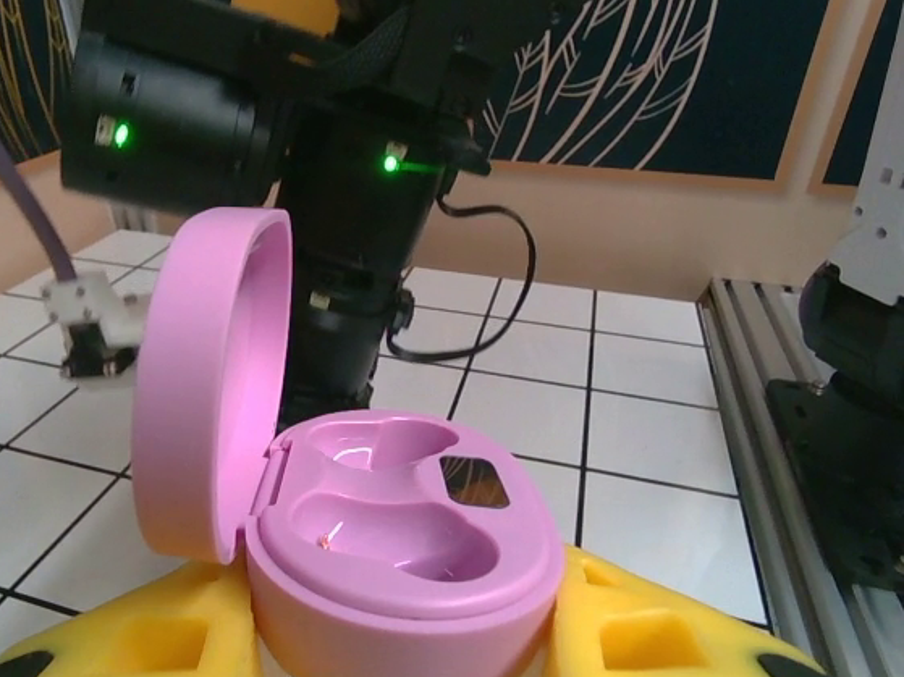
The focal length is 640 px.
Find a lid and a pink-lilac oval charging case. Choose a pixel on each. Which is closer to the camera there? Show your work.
Lid: pixel (212, 356), depth ≈ 5.8 cm
Pink-lilac oval charging case: pixel (403, 543), depth ≈ 8.0 cm
Comparison: 5.8 < 8.0
Closer to the camera: lid
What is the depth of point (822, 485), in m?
0.409
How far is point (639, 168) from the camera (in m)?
0.666
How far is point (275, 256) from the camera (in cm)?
9.3
